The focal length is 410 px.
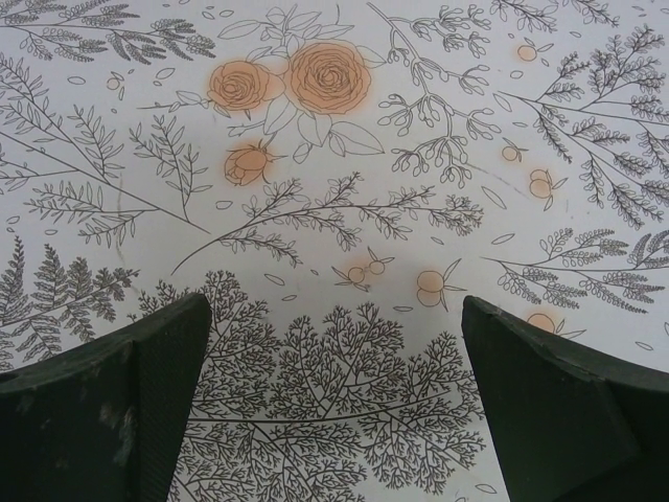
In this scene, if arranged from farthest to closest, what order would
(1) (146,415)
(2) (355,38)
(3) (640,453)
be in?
(2) (355,38) > (1) (146,415) > (3) (640,453)

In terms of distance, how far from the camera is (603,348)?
16.4cm

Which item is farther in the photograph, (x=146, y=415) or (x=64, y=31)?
(x=64, y=31)

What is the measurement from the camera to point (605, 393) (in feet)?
0.238

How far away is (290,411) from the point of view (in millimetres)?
156

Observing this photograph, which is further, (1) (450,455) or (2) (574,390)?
(1) (450,455)

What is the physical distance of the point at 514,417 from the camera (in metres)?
0.109

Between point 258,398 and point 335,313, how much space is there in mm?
44

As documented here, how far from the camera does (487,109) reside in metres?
0.188

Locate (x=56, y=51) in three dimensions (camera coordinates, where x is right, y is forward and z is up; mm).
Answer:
(-128, 189, 93)

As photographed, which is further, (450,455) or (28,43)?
(28,43)

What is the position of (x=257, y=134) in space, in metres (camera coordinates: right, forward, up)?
(-0.032, 0.182, 0.052)

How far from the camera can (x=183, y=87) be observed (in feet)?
0.612

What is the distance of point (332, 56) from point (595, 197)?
135 millimetres

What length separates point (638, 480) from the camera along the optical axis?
6.6 centimetres

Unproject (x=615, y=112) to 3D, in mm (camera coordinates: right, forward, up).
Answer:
(133, 190, 65)

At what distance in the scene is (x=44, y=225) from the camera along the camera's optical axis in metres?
0.170

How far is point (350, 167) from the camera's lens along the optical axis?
180 millimetres

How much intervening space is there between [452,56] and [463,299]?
11.9 cm

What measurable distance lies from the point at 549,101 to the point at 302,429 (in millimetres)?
181

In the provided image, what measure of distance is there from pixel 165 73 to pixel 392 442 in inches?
7.37

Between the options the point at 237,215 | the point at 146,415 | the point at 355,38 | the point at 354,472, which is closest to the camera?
the point at 146,415

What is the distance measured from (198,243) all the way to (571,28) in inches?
8.11
